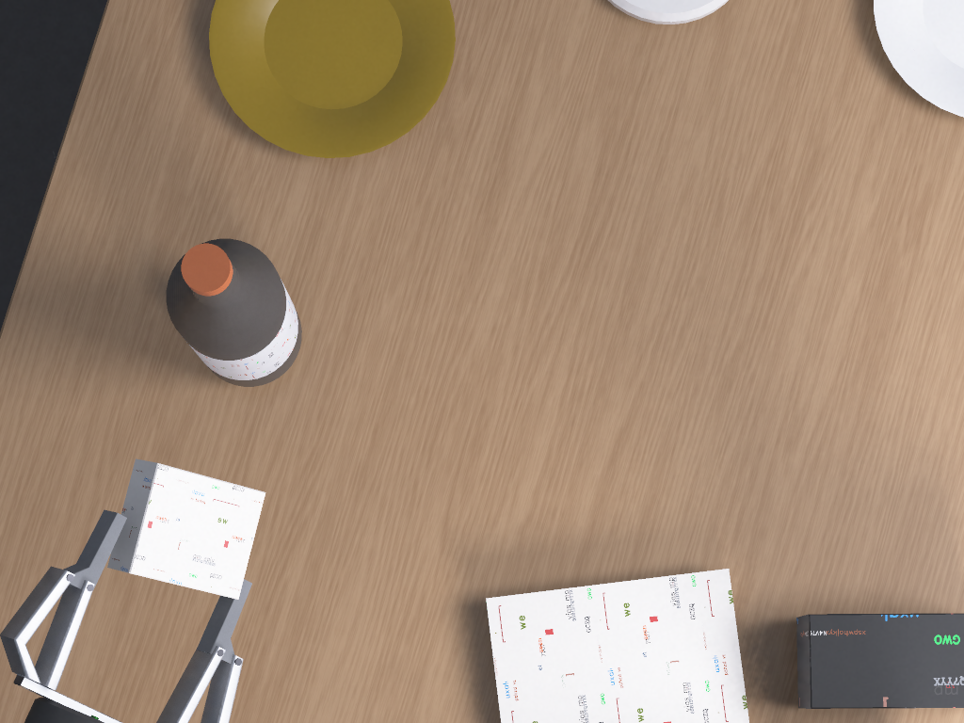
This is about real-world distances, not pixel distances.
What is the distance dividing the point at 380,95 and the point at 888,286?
393 mm

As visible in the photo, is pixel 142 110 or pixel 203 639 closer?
pixel 203 639

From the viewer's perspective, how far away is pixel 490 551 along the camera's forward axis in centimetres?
191.2

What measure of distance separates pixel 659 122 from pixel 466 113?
0.141m

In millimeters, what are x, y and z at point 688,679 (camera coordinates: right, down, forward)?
(145, 223, 1876)

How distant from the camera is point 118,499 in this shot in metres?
1.917

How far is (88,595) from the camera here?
63.48 inches

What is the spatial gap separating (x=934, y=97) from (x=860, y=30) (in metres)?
0.075

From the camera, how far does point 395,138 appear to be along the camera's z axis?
6.340 feet

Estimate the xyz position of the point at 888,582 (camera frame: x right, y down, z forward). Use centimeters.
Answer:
(28.9, 15.7, 190.8)

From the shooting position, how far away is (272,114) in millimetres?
1940

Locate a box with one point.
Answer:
(186, 529)

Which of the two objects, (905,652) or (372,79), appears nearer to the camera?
(905,652)

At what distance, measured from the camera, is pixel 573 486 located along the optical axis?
191.7 cm

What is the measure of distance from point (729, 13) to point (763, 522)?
37.4 centimetres

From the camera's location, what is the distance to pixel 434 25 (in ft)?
6.387

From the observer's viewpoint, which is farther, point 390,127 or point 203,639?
point 390,127

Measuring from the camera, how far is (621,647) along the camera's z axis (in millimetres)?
1879
